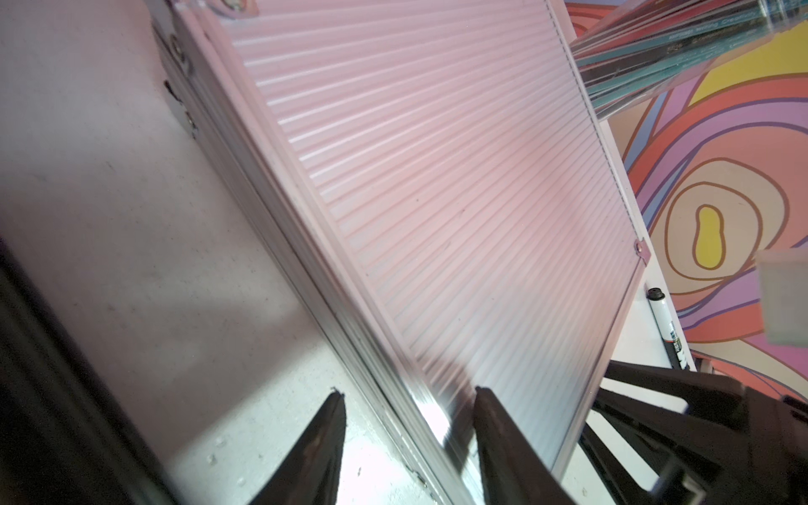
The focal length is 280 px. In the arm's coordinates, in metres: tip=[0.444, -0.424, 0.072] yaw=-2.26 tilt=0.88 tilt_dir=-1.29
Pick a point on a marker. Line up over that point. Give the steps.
Marker: at (666, 328)
Spot straight below the gripper: (405, 408)
Gap right in the picture ≈ 0.412 m
Gap up in the picture ≈ 0.013 m
Picture right, in the arm's axes = (cos(yaw), sin(yaw)) = (cos(-2.26), sin(-2.26)) = (-0.636, -0.772)
Picture up, in the arm's axes = (-sin(yaw), cos(yaw)) = (0.772, -0.636)
Move = gap right * picture right + gap up * picture up = 0.412 * (-0.636, -0.772) + 0.013 * (0.772, -0.636) = (-0.252, -0.326) m
Target = tip + move = (0.444, -0.424) + (-0.252, -0.326) = (0.192, -0.750) m
Distance to move = sqrt((-0.252)^2 + (-0.326)^2) = 0.412 m
Lined up to begin with (within 0.02 m)? 0.412 >= 0.02, so no
